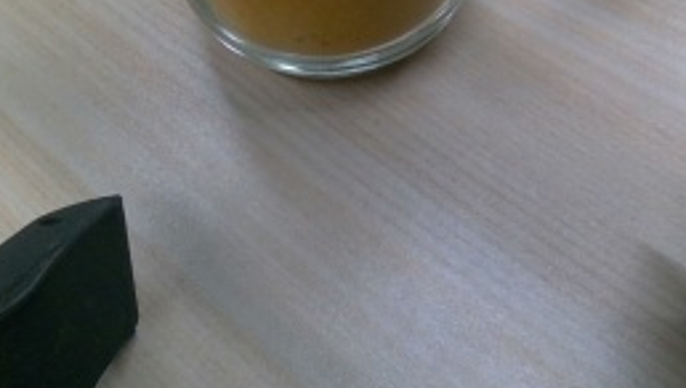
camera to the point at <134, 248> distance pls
about 10.1 cm
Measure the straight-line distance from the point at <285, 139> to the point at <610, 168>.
about 6.1 cm
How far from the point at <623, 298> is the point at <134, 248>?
about 8.3 cm
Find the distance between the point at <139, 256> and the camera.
about 10.1 cm
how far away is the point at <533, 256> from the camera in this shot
about 9.9 cm
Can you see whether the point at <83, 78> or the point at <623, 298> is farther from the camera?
the point at <83, 78>
